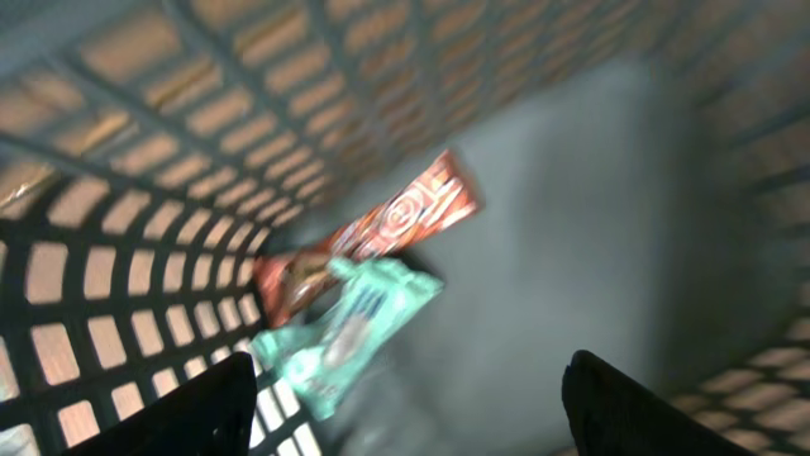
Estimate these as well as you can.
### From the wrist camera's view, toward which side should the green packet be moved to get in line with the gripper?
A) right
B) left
A

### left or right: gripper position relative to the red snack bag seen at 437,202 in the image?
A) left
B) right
A

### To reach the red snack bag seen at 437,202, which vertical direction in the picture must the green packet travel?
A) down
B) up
B

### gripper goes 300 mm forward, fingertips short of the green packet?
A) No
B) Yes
A

